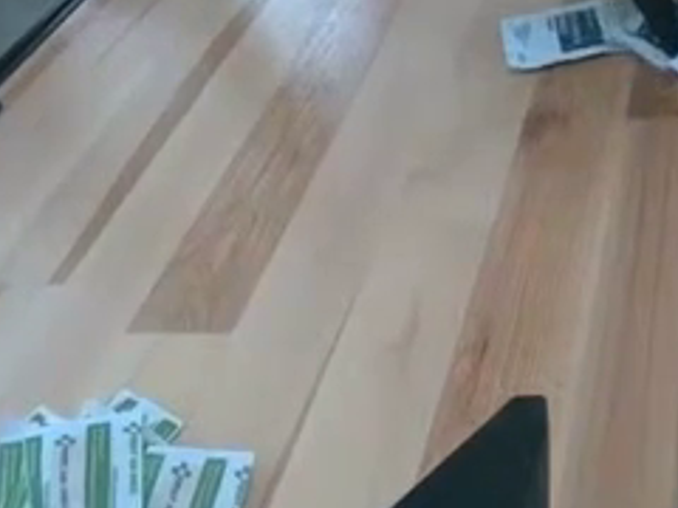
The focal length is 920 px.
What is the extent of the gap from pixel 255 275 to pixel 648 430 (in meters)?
0.170

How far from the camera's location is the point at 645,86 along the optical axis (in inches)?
14.53

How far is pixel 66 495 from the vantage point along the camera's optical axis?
294mm

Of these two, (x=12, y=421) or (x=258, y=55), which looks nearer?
(x=12, y=421)

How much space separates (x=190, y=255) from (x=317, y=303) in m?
0.072

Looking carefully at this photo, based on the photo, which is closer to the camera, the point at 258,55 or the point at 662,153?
the point at 662,153

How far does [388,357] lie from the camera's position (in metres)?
0.308

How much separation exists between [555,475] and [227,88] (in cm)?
29.6

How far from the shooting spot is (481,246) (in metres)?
0.332

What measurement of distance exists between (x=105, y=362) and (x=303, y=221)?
3.55 inches

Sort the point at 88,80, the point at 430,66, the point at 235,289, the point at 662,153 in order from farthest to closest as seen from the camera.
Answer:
1. the point at 88,80
2. the point at 430,66
3. the point at 235,289
4. the point at 662,153

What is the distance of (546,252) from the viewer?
0.318m

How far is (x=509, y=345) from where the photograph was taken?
0.293 metres

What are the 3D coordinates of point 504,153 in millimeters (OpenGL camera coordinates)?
(67, 41, -368)

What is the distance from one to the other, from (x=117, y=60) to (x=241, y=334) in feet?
0.857

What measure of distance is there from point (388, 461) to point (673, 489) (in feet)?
0.282

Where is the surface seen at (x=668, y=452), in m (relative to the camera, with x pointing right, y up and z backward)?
(0.091, -0.056, -0.242)

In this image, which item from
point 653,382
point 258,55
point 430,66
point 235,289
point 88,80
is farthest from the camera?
point 88,80

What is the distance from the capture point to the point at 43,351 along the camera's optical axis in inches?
14.79

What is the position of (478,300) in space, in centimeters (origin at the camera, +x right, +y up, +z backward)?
(4.9, -1.6, -31.2)

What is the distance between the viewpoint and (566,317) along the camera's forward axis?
0.292 metres

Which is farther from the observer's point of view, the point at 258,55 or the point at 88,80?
the point at 88,80

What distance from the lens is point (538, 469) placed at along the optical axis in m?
0.085
